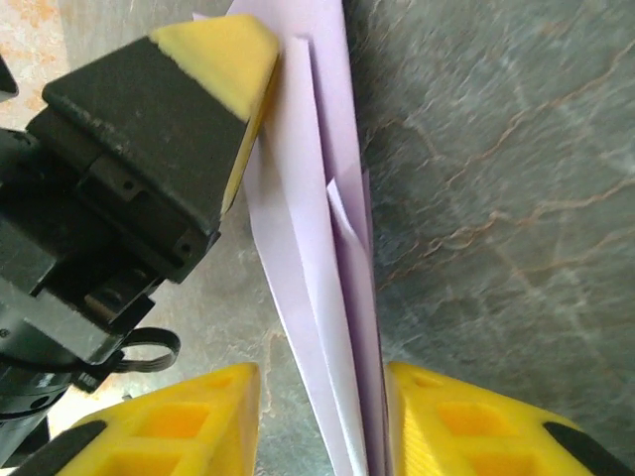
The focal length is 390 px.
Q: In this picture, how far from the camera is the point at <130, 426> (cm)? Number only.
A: 6.5
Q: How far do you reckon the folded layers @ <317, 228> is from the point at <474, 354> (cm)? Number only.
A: 5.7
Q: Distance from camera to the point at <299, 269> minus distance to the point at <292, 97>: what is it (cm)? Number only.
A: 2.1
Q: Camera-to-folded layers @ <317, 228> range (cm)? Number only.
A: 12.2
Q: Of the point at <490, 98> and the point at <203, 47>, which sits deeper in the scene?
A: point at <203, 47>
